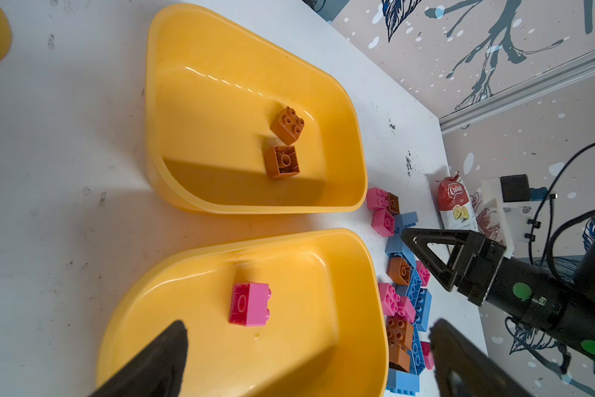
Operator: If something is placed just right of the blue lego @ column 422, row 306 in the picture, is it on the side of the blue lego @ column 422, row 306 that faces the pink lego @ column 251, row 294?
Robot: no
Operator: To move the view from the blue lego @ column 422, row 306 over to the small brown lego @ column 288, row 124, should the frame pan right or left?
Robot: left
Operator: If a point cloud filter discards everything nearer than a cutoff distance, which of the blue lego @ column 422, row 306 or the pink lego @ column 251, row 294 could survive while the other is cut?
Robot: the blue lego
